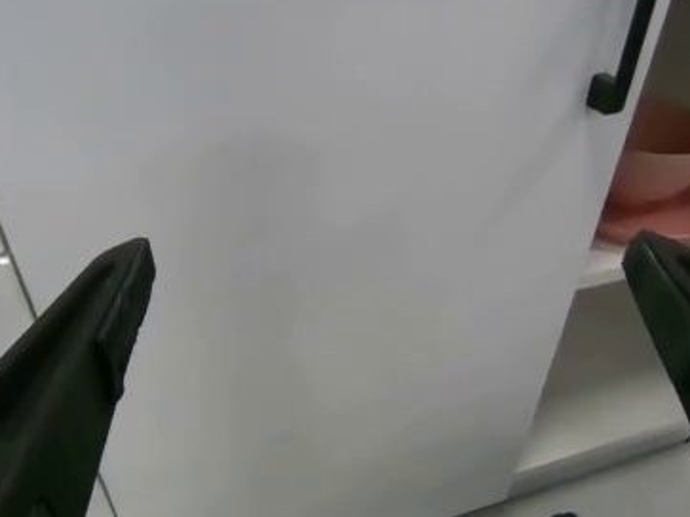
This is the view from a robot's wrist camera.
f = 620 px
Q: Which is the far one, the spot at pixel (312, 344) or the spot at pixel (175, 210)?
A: The spot at pixel (312, 344).
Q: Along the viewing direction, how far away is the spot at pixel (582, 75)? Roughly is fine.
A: Roughly 37 centimetres.
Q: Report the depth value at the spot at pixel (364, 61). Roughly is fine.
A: Roughly 32 centimetres.
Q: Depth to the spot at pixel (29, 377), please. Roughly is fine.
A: Roughly 9 centimetres.
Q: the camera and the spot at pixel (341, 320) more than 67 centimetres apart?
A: No.
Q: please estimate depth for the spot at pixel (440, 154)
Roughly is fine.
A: Roughly 37 centimetres.
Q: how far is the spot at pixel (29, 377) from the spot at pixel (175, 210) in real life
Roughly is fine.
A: Roughly 25 centimetres.
